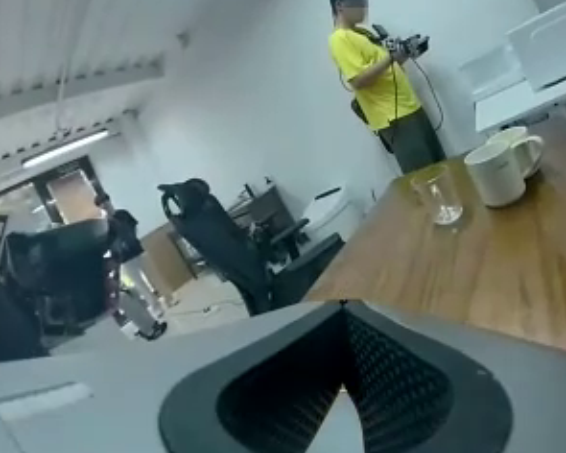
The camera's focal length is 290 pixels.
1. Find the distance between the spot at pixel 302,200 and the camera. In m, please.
3.09
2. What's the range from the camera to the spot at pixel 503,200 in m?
0.41
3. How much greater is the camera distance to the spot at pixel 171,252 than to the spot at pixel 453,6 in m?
3.19
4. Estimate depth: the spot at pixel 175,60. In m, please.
3.23
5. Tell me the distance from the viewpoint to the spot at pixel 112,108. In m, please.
3.98
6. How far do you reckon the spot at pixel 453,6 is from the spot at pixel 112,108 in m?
4.62
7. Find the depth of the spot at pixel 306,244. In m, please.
2.57
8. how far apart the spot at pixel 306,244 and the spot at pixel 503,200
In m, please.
2.18
